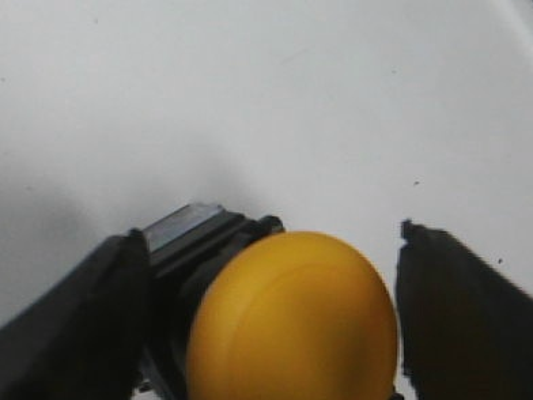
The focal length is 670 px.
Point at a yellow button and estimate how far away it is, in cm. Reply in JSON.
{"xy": [294, 342], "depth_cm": 10.6}
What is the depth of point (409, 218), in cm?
21.2
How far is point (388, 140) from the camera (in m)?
0.211
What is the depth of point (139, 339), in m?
0.111
